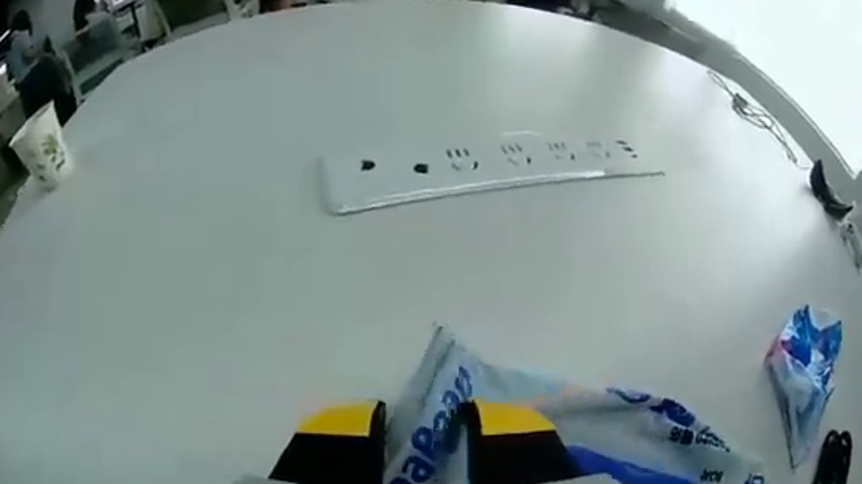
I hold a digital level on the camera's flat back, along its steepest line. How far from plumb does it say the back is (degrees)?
52 deg
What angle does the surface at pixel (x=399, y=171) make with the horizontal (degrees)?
0 deg
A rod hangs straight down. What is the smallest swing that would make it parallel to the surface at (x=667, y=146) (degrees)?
90 deg
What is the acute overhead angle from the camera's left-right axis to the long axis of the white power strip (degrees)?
17 deg
